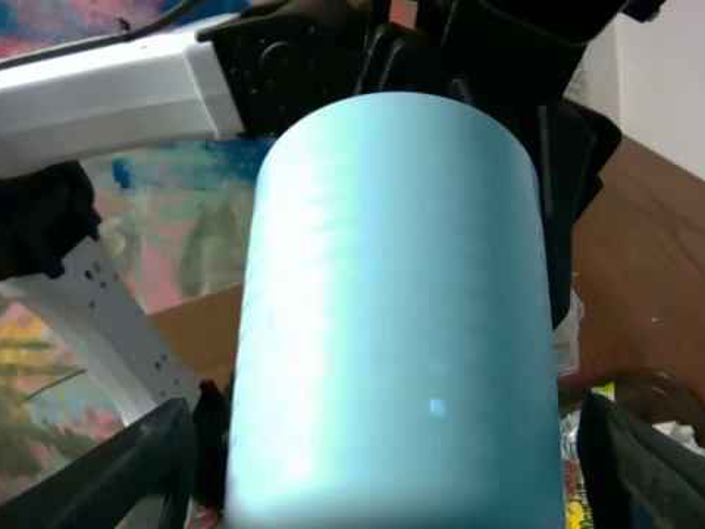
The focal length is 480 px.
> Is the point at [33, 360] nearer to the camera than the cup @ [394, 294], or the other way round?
the cup @ [394, 294]
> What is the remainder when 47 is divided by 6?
5
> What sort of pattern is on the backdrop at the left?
It has blotchy, paint-like patches of blue, pink, green and yellow.
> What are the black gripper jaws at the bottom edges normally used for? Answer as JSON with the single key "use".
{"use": "gripping and holding objects"}
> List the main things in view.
Pale blue cylinder, white and black robot arm, colourful backdrop, brown surface, dark dish with wrappers
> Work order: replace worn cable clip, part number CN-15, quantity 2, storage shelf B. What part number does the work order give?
CN-15
